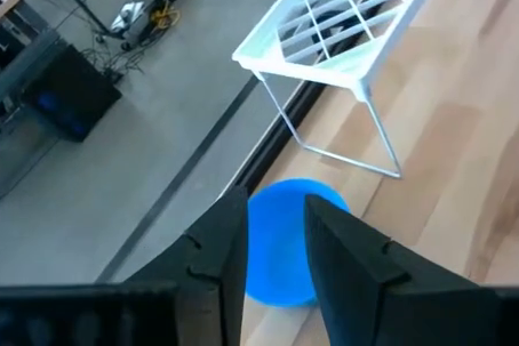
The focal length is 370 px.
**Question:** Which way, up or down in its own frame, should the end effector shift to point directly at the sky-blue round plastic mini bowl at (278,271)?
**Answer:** Down.

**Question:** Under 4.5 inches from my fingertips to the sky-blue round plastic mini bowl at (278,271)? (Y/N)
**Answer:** N.

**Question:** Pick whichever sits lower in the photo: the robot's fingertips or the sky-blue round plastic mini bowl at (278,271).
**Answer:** The sky-blue round plastic mini bowl at (278,271).

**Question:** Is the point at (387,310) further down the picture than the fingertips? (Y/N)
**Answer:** Y.

